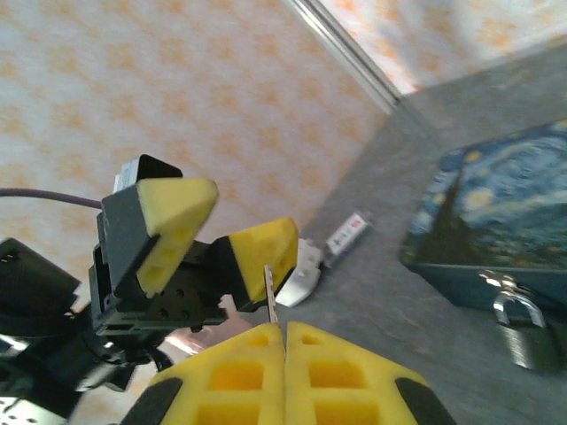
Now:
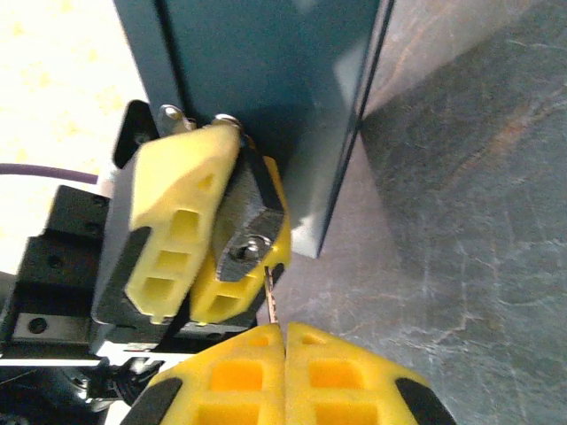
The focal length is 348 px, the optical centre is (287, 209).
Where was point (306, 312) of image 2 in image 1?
hidden
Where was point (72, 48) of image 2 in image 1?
[212, 40]
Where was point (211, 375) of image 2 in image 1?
on the gripper
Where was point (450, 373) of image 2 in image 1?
out of view
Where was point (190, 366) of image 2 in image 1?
on the gripper
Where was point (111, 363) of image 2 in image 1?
hidden
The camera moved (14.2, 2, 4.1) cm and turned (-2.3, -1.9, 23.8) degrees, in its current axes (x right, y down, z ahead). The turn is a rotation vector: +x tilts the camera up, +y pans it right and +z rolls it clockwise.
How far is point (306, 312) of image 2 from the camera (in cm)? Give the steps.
Same point in image 1: hidden, so can't triangulate
Estimated depth ≈ 26.6 cm
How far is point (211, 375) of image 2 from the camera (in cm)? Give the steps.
Same point in image 1: it moves with the camera, so can't triangulate
Estimated depth ≈ 6.8 cm
